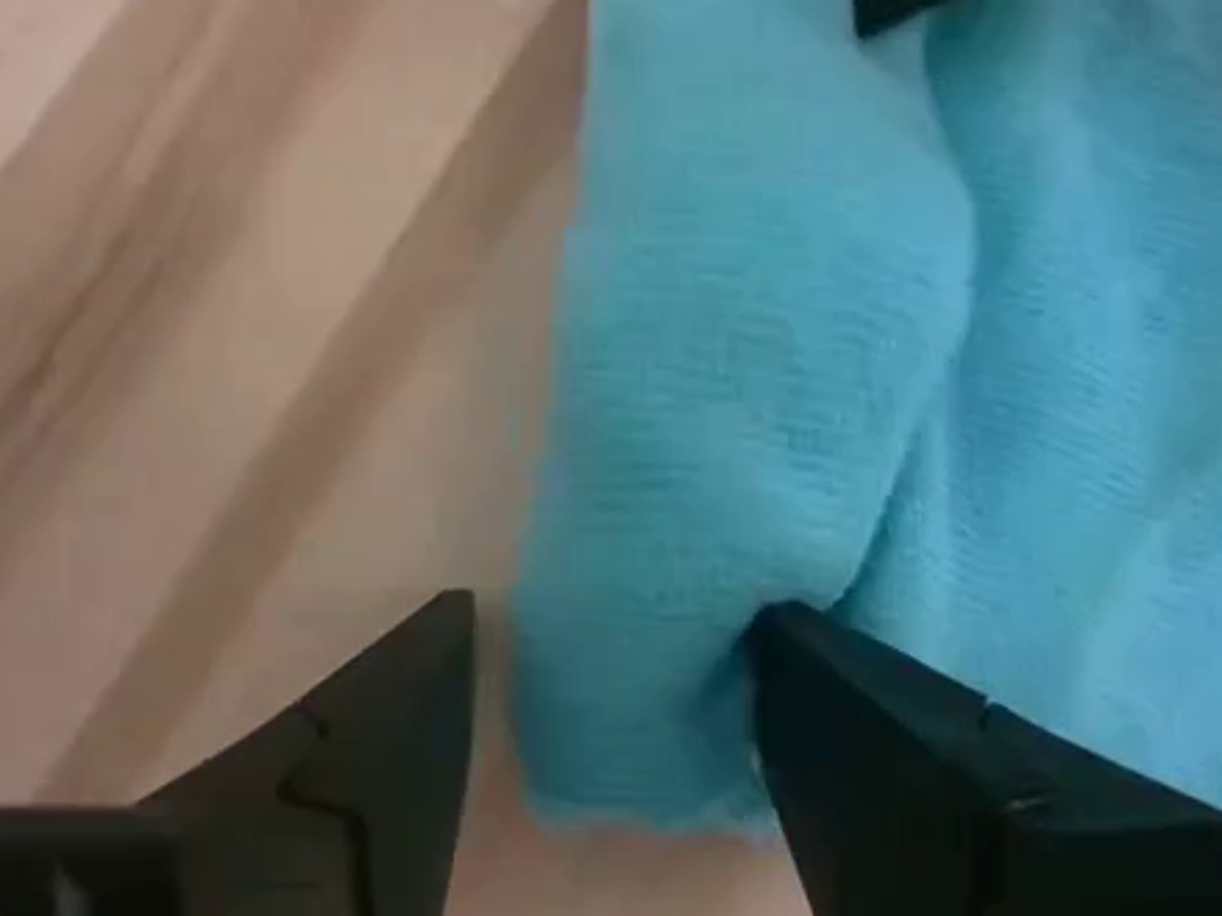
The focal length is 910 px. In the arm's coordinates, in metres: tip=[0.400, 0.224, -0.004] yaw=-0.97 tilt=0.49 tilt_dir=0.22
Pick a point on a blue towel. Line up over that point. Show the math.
Blue towel: pixel (986, 313)
Spot straight below the gripper: (607, 619)
Error right in the picture ~ 0.054 m
Error up in the picture ~ 0.041 m
Picture right, in the arm's axes = (cos(yaw), sin(yaw)) = (cos(-0.97), sin(-0.97)) = (0.565, -0.825)
Picture up, in the arm's axes = (-sin(yaw), cos(yaw)) = (0.825, 0.565)
Move = error right * picture right + error up * picture up = 0.054 * (0.565, -0.825) + 0.041 * (0.825, 0.565) = (0.064, -0.021) m
Goal = tip + move = (0.400, 0.224) + (0.064, -0.021) = (0.464, 0.203) m
Length of the move = sqrt(0.064**2 + (-0.021)**2) = 0.067 m
Lined up before the move (within 0.02 m)? 0.067 >= 0.02, so no
